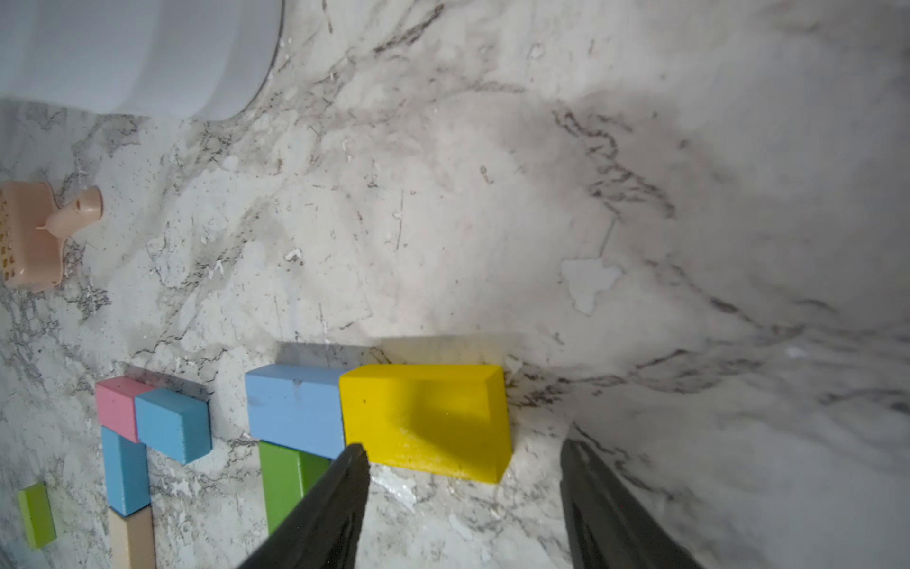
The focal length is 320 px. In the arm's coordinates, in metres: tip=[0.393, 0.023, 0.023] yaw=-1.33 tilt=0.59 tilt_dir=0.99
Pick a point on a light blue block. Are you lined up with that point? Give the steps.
Light blue block: at (295, 407)
Going straight down, the gripper lands at: (461, 461)
Offset right in the image ≈ -0.076 m
Offset up in the image ≈ 0.000 m
Image right, in the arm's axes = (cos(yaw), sin(yaw)) = (cos(-1.33), sin(-1.33)) = (0.238, -0.971)
Image up, in the arm's axes = (-sin(yaw), cos(yaw)) = (0.971, 0.238)
Move = offset right * image right + offset up * image up = -0.076 * (0.238, -0.971) + 0.000 * (0.971, 0.238) = (-0.018, 0.074) m
Goal = tip + move = (0.393, 0.023) + (-0.018, 0.074) = (0.375, 0.097) m
Distance to move = sqrt((-0.018)^2 + 0.074^2) = 0.076 m
Lined up (within 0.02 m)? 0.076 >= 0.02, so no
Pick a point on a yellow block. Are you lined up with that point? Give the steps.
Yellow block: at (426, 419)
Going straight down, the gripper lands at: (461, 461)
Offset right in the image ≈ -0.012 m
Offset up in the image ≈ 0.010 m
Image right, in the arm's axes = (cos(yaw), sin(yaw)) = (cos(-1.33), sin(-1.33)) = (0.238, -0.971)
Image up, in the arm's axes = (-sin(yaw), cos(yaw)) = (0.971, 0.238)
Move = offset right * image right + offset up * image up = -0.012 * (0.238, -0.971) + 0.010 * (0.971, 0.238) = (0.007, 0.014) m
Goal = tip + move = (0.393, 0.023) + (0.007, 0.014) = (0.400, 0.037) m
Distance to move = sqrt(0.007^2 + 0.014^2) = 0.016 m
Lined up (within 0.02 m)? 0.016 < 0.02, so yes
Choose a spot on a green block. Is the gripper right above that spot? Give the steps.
Green block: at (283, 481)
Going straight down, the gripper lands at: (461, 461)
Offset right in the image ≈ -0.087 m
Offset up in the image ≈ -0.033 m
Image right, in the arm's axes = (cos(yaw), sin(yaw)) = (cos(-1.33), sin(-1.33)) = (0.238, -0.971)
Image up, in the arm's axes = (-sin(yaw), cos(yaw)) = (0.971, 0.238)
Move = offset right * image right + offset up * image up = -0.087 * (0.238, -0.971) + (-0.033) * (0.971, 0.238) = (-0.053, 0.077) m
Goal = tip + move = (0.393, 0.023) + (-0.053, 0.077) = (0.340, 0.100) m
Distance to move = sqrt((-0.053)^2 + 0.077^2) = 0.093 m
Lined up (within 0.02 m)? 0.093 >= 0.02, so no
